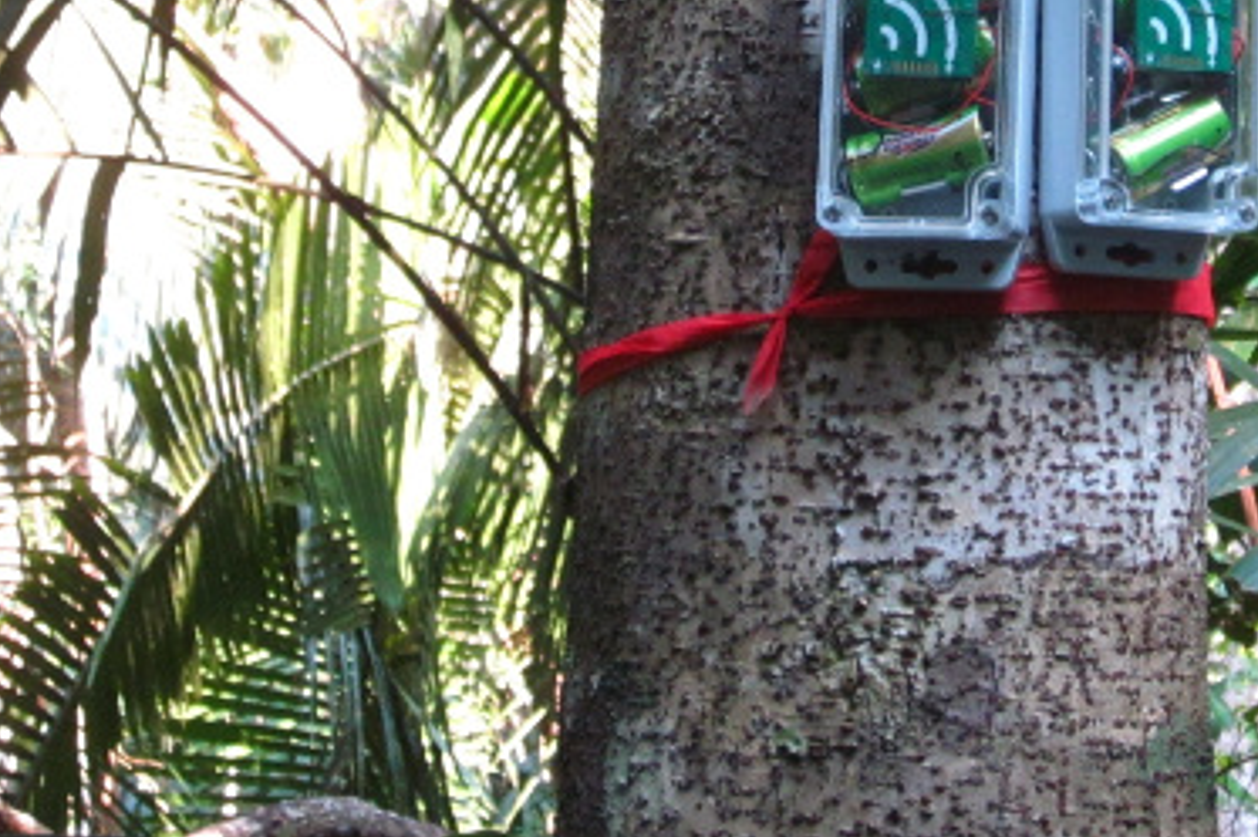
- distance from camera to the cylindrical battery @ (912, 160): 113.4 cm
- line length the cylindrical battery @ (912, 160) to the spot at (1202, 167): 10.7 cm
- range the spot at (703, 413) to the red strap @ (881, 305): 7.6 cm
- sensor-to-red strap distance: 114.4 cm
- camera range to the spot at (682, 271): 118.1 cm
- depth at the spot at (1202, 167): 116.5 cm
